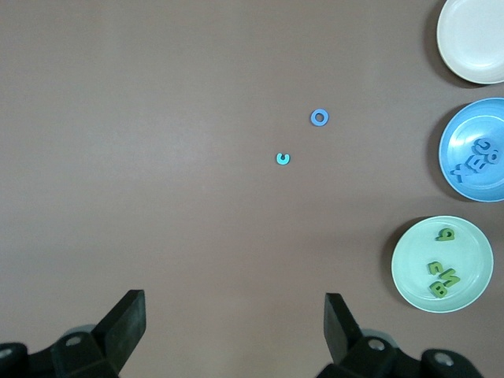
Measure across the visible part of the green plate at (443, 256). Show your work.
True span ≈ 19.8 cm
Edge pixels: (442, 216), (442, 312)
Span in pixels = 312 - 216 = 96 px
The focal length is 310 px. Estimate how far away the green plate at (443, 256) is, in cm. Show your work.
Depth = focal length · true span / span in pixels = 310 · 19.8 / 96 = 63.9 cm
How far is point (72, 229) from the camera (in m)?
0.651
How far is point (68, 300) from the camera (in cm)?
66.6
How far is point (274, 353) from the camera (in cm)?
65.8
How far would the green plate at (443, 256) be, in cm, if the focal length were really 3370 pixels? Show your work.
Depth = focal length · true span / span in pixels = 3370 · 19.8 / 96 = 695.1 cm
